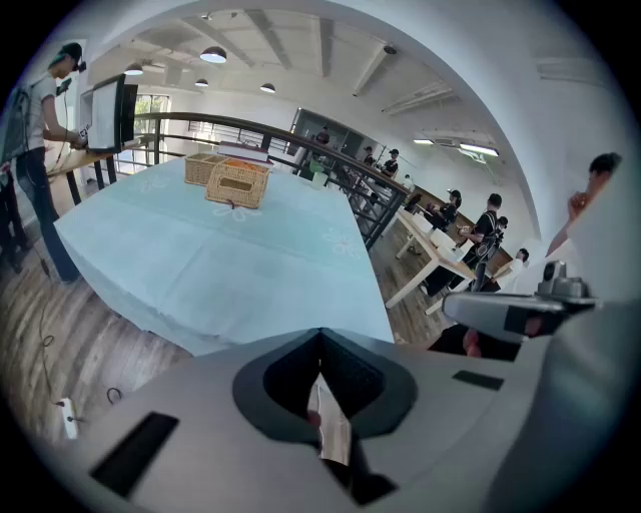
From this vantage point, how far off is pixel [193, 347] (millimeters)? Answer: 165
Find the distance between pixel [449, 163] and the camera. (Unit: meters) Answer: 3.764
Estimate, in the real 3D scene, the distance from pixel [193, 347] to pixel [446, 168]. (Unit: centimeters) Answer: 666.0
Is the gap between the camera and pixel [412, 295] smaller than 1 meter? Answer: No.
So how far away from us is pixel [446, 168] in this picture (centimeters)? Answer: 389.8
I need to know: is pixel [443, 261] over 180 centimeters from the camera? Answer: No.
